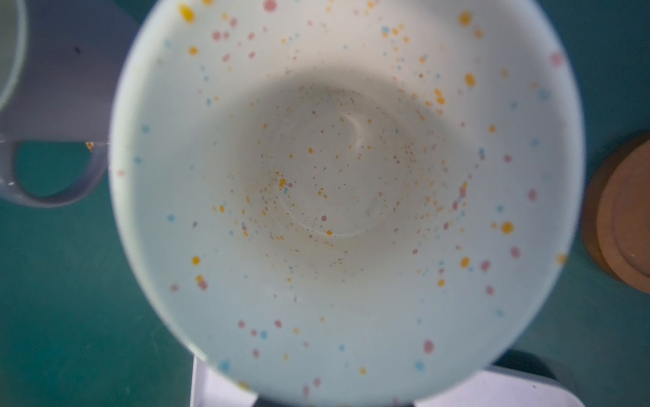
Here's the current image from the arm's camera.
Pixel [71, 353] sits 21.4 cm from the camera.
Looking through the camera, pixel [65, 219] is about 19.9 cm away.
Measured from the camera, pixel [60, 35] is 9.1 cm away.
